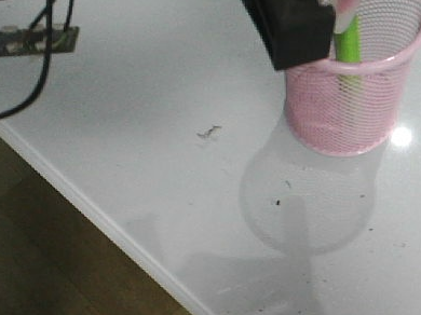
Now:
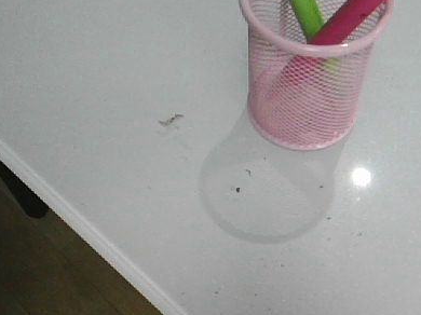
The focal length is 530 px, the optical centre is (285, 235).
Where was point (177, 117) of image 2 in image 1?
[215, 128]
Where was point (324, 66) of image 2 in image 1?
[364, 81]
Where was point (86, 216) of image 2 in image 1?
[132, 235]
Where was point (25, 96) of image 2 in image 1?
[66, 114]
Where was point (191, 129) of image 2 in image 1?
[229, 141]
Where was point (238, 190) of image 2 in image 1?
[278, 203]
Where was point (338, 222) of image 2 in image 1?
[380, 233]
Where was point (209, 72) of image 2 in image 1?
[245, 79]
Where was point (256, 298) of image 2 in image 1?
[300, 314]
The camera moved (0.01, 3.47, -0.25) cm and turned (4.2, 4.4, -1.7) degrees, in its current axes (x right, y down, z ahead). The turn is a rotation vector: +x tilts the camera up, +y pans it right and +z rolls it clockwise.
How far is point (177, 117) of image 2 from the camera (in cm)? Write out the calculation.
Match in image 1: (215, 128)
Lens distortion: small
Corrected for the turn = (215, 128) rotated by (-4.2, -4.4, 1.7) degrees = (177, 164)
Shift in y = 164 - 117 = 47 px
Pixels from centre = 164 - 235 = -71 px
Depth = (focal length * move down - pixels from centre * move ahead) / shift = (530 * 3.47 - (-71) * (-0.25)) / 47 = (1839.1 - 17.75) / 47 = 1821.35 / 47 = 38.8 cm
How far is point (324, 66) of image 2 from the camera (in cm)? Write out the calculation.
Match in image 1: (364, 81)
Lens distortion: small
Corrected for the turn = (364, 81) rotated by (-4.2, -4.4, 1.7) degrees = (326, 125)
Shift in y = 125 - 66 = 59 px
Pixels from centre = 125 - 235 = -110 px
Depth = (focal length * move down - pixels from centre * move ahead) / shift = (530 * 3.47 - (-110) * (-0.25)) / 59 = (1839.1 - 27.5) / 59 = 1811.6 / 59 = 30.7 cm
